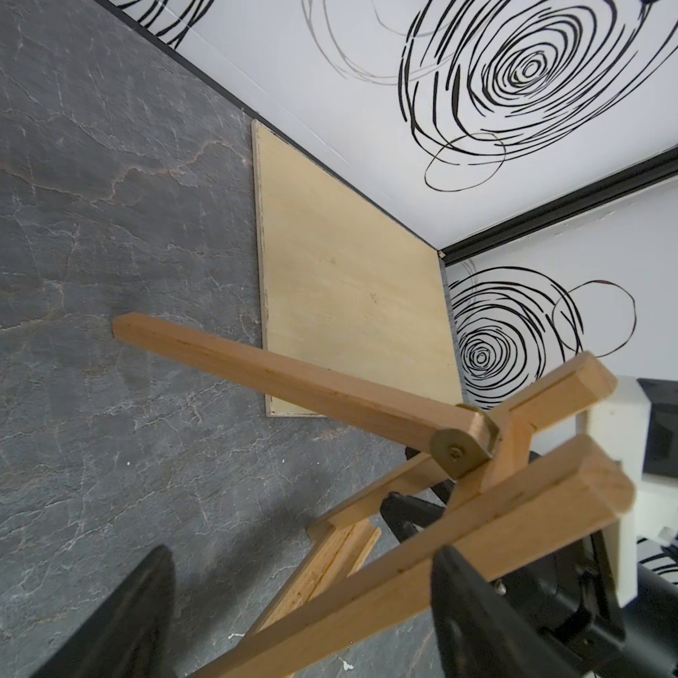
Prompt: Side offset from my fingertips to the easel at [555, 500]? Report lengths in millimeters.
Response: 63 to the right

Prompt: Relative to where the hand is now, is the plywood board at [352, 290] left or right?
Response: right

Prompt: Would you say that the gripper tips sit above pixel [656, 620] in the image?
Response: yes

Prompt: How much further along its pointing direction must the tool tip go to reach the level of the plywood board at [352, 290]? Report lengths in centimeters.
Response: 39.1

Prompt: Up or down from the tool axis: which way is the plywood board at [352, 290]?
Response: down

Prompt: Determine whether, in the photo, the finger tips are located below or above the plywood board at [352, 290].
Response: below

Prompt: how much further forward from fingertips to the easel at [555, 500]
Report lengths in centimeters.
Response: 0.7

